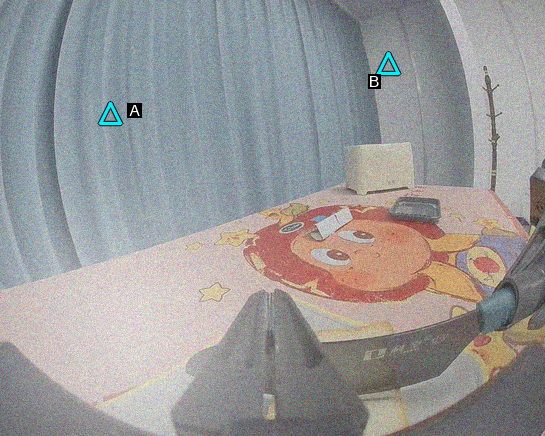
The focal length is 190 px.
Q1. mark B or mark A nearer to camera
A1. Mark A.

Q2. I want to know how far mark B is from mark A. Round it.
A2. 308 cm.

